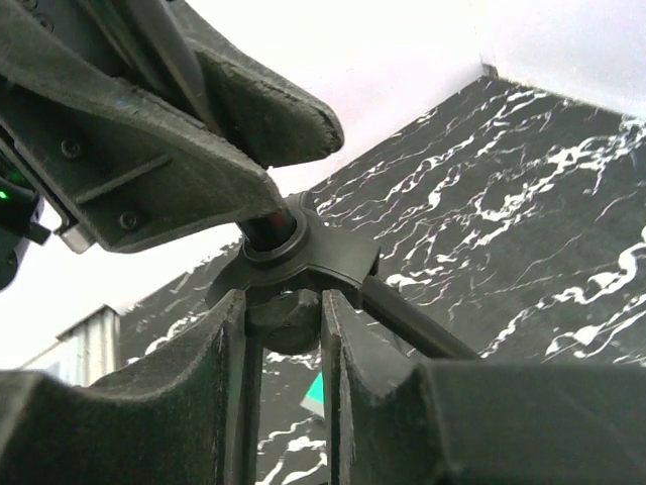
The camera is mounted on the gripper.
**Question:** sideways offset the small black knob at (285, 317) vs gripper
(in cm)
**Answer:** Right: 0.1 centimeters.

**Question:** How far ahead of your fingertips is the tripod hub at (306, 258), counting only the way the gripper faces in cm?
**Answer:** 1.1 centimeters.

